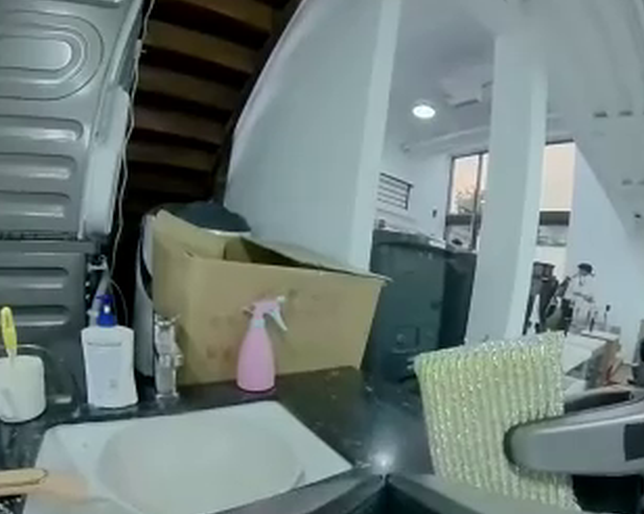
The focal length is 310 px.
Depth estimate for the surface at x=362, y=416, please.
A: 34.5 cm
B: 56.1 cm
B
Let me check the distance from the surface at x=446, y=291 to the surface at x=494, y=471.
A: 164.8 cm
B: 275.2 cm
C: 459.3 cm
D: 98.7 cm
A
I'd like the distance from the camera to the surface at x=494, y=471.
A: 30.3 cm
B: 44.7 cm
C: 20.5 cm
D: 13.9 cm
D
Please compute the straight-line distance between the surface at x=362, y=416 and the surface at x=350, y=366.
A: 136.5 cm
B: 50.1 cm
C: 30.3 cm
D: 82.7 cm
C
